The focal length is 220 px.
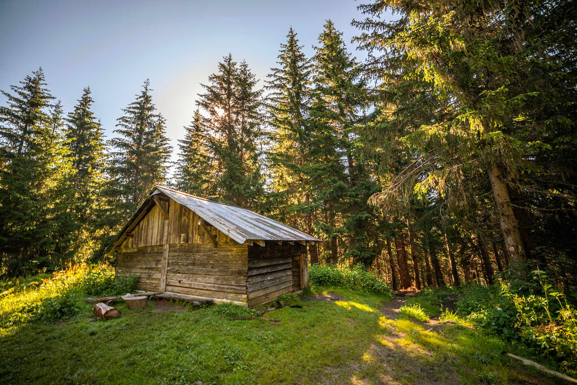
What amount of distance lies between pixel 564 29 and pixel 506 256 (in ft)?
49.7

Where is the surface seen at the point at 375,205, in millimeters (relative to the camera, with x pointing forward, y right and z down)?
(10727, 4337, 649)

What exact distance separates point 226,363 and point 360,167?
15.7m

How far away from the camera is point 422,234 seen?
18172mm

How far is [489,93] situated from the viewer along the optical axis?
6.37m

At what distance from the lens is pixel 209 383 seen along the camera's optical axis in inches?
154

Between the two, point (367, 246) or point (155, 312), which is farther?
point (367, 246)

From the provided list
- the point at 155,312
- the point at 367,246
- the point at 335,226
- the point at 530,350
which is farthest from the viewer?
the point at 335,226

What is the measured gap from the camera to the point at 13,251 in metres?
14.9

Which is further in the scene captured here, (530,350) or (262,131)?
(262,131)

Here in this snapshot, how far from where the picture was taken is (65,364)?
14.2ft

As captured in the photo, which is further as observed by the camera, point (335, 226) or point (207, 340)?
point (335, 226)

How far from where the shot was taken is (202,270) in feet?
31.3

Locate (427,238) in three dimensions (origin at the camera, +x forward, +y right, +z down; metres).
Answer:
(14.80, 9.51, 3.12)

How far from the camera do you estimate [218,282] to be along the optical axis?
905 cm

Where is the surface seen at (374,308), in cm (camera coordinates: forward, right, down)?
(959, 383, 515)

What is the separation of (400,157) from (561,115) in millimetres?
7862

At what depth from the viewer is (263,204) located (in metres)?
20.0

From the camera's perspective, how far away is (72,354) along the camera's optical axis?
189 inches

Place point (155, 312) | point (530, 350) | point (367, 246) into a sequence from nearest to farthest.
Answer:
point (530, 350)
point (155, 312)
point (367, 246)

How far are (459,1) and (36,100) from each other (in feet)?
100

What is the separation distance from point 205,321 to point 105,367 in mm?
2916

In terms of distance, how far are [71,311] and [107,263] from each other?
11.4 metres
